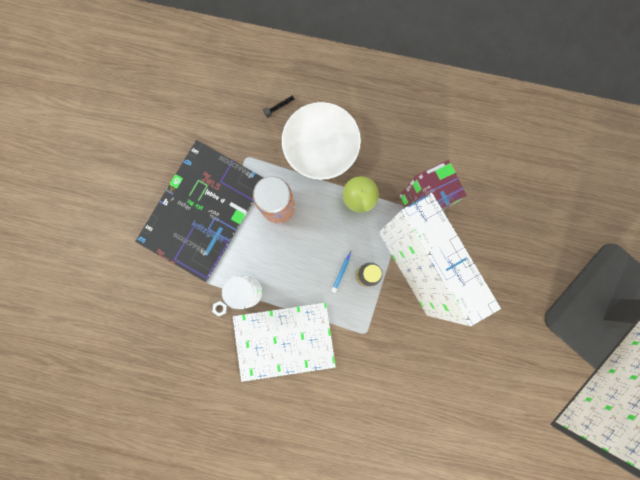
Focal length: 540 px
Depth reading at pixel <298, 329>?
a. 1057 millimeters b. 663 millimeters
a.
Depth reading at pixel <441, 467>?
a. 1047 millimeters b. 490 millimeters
a.
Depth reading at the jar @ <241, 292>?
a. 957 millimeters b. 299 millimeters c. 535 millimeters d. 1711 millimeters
a.
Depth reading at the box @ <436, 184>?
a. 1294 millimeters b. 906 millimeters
b.
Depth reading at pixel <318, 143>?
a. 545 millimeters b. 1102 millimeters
b.
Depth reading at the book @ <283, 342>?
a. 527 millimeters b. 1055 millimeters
b.
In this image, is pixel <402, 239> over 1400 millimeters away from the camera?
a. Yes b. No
b.
